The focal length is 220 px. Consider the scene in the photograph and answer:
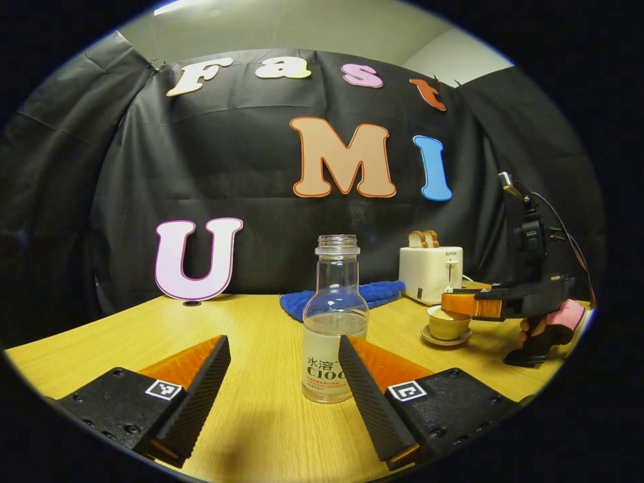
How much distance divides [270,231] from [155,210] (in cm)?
42.7

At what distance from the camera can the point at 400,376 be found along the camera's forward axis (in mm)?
90

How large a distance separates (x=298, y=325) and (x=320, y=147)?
24.40 inches

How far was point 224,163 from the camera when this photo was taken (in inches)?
24.31

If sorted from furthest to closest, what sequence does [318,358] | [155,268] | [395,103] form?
[395,103]
[155,268]
[318,358]

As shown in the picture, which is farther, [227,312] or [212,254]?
[212,254]

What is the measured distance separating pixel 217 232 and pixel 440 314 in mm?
630

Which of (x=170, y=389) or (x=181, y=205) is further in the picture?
(x=181, y=205)

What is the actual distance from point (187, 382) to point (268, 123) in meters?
0.803

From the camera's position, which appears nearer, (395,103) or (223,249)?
(223,249)

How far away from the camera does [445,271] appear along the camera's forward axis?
1.676ft

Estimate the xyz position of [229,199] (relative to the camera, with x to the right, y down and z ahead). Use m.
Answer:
(-0.291, -0.155, 0.624)

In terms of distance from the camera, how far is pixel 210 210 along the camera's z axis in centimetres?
61.2

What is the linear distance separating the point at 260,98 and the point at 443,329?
94.3 cm

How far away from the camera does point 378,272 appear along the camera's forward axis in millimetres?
722

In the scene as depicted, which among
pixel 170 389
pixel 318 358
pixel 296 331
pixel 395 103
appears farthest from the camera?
pixel 395 103

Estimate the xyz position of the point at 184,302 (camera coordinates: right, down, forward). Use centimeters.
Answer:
(-38.4, 20.1, 49.6)

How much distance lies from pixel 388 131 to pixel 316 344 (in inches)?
34.46

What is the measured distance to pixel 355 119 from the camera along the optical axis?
2.297 ft

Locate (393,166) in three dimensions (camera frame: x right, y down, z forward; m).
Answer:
(0.279, -0.319, 0.736)

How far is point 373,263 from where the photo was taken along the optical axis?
0.718 meters

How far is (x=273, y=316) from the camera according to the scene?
1.511 ft

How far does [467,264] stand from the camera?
805 mm
